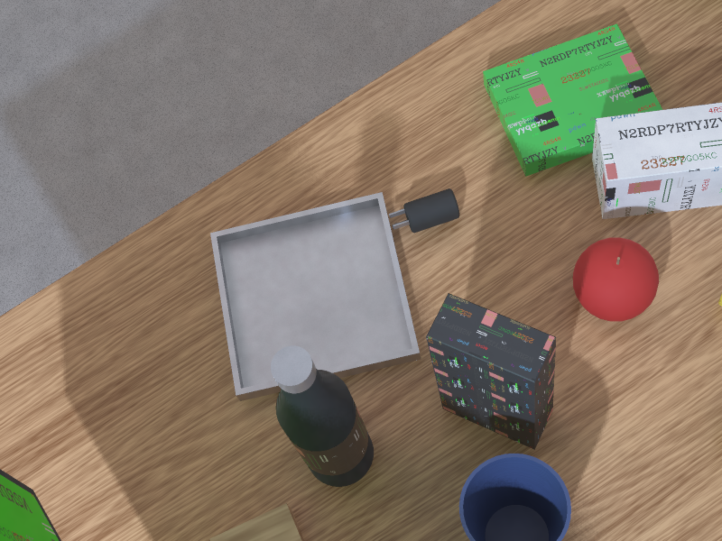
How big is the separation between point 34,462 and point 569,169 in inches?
22.39

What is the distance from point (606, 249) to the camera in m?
1.02

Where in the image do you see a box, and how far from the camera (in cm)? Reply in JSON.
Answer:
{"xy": [567, 96], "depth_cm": 113.1}

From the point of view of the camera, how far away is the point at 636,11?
1190 mm

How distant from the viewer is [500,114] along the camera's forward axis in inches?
45.06

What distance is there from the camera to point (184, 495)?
3.432ft

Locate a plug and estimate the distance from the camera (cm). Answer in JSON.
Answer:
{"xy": [429, 211], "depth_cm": 109.4}

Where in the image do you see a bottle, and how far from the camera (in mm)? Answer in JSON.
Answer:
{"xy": [320, 419], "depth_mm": 887}

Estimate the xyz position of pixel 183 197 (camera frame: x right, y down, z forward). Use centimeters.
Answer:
(-29.8, -12.2, 198.7)

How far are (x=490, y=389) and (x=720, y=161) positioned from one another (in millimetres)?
300

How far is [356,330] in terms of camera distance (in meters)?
1.08

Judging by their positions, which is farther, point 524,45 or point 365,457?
point 524,45

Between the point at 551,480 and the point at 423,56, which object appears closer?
the point at 551,480

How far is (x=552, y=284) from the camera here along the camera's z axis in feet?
3.55

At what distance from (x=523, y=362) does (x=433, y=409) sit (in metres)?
0.20

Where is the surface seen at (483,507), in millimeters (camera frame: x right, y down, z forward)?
(100, 194, 966)

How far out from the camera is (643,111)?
1114mm

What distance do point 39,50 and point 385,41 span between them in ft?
2.09

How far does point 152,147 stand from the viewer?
2037 millimetres

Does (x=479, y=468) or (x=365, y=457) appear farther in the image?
(x=365, y=457)
